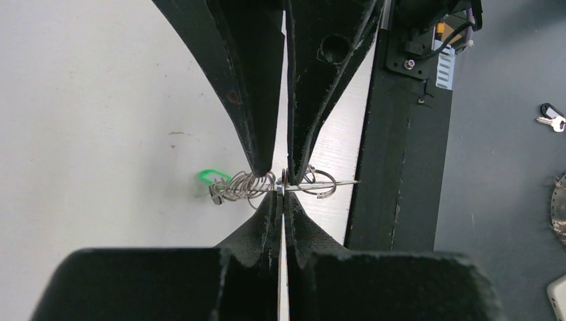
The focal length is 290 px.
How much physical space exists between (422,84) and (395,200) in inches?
6.84

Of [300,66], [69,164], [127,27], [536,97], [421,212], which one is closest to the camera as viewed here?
[300,66]

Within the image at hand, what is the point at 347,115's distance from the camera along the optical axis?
0.39m

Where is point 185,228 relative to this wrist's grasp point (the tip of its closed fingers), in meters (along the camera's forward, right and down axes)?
(0.190, -0.117, 0.058)

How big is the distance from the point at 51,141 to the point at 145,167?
0.10m

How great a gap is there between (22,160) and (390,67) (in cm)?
46.1

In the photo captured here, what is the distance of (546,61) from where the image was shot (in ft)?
1.56

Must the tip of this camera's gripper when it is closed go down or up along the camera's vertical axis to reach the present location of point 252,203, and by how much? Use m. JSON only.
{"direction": "down", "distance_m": 0.032}

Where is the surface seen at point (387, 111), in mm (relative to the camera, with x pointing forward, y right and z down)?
(406, 141, -72)

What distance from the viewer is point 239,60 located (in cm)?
8.8

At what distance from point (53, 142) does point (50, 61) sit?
0.302 ft

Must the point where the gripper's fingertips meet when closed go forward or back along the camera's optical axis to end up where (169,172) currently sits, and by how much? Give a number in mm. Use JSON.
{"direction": "forward", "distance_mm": 191}

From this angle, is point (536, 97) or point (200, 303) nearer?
point (200, 303)

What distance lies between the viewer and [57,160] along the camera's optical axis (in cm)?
31.7

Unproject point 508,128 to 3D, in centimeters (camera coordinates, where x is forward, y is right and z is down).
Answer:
(45.0, 34.8, -5.3)

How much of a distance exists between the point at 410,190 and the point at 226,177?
25.2 cm

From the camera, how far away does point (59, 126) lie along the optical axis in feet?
1.05

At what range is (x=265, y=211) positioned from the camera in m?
0.11

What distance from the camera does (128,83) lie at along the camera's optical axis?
0.34 metres

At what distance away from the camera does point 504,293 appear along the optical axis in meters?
0.42

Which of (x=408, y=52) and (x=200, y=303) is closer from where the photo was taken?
(x=200, y=303)

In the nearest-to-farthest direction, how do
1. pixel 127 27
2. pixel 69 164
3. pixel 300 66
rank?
pixel 300 66 < pixel 69 164 < pixel 127 27

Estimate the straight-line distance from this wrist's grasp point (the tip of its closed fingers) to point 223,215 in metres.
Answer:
0.22

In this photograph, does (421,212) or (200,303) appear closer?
(200,303)

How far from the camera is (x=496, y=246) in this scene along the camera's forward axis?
42.9 centimetres

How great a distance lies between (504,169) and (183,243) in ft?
1.57

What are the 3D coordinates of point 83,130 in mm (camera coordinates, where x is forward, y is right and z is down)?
(325, -230, -36)
